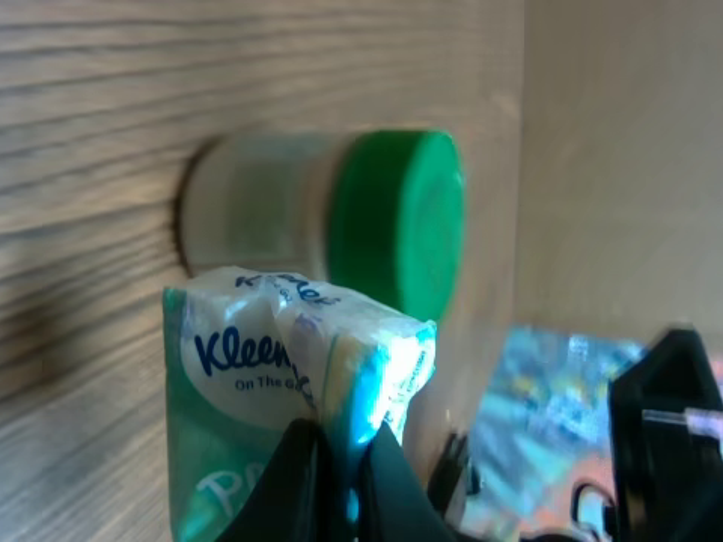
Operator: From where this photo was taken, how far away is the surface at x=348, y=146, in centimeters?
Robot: 14.8cm
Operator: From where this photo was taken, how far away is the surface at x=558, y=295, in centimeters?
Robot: 90.9cm
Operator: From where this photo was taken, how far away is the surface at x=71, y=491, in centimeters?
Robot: 14.0cm
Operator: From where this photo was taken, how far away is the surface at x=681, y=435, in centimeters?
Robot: 33.6cm
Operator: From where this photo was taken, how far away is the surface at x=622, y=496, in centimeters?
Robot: 32.0cm
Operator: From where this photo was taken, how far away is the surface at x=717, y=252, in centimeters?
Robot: 78.7cm
